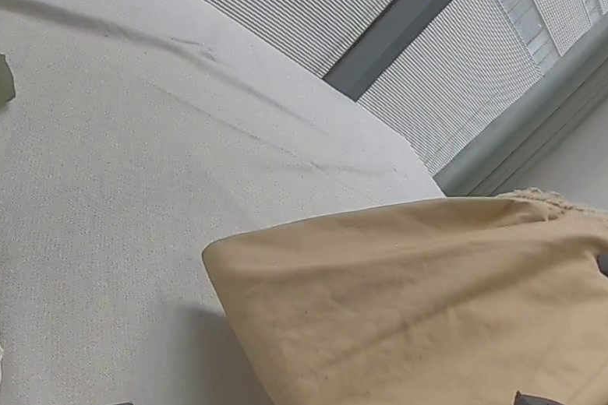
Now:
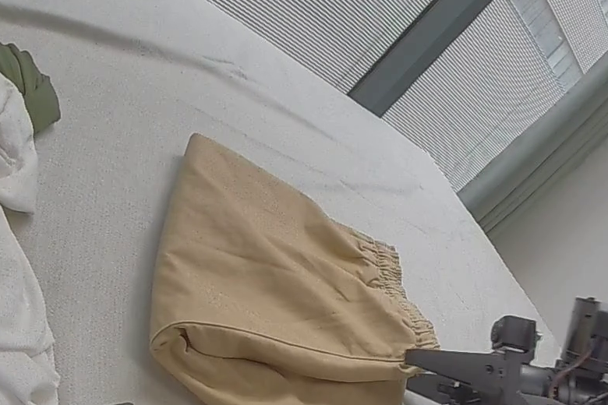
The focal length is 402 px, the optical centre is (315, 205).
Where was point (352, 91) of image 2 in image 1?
[327, 75]
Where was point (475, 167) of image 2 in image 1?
[452, 151]
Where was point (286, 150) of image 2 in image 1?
[253, 130]
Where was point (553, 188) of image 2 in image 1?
[530, 171]
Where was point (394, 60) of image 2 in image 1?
[369, 43]
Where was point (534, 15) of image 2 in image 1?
[514, 1]
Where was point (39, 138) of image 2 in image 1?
out of view
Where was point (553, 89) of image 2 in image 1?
[529, 73]
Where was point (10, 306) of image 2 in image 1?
out of view
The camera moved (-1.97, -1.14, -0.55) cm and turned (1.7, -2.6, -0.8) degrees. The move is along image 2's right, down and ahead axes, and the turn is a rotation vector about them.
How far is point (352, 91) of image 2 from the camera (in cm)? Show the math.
Same point in image 1: (327, 75)
Lens distortion: small
With the camera's turn undone = (327, 75) rotated by (-1.7, 2.6, 0.8) degrees = (347, 88)
Parallax in x = 347 − 352 = -5 px, too small to triangulate
Depth ≈ 148.6 cm
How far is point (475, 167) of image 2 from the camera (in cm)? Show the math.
Same point in image 1: (452, 151)
Lens distortion: too large to triangulate
Depth ≈ 179.0 cm
